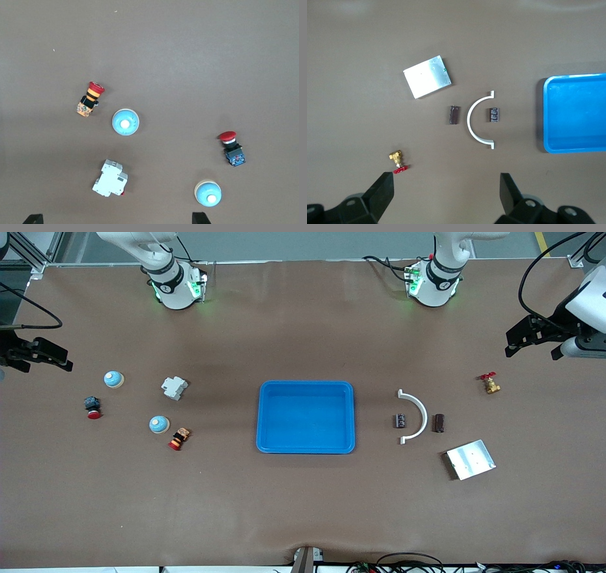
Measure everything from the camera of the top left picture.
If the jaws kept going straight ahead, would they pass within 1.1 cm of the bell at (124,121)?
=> No.
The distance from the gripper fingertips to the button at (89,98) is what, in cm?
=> Approximately 43.6 cm.
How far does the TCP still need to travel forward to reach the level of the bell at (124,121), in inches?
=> 16.1 in along the approach axis.
